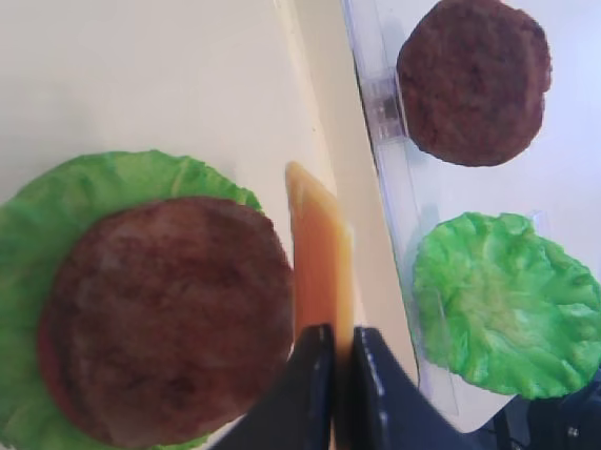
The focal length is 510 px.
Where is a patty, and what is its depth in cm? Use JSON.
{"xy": [166, 321], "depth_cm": 18.2}
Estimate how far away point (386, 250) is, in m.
0.283
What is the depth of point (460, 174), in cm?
36.2
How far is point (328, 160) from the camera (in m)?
0.281
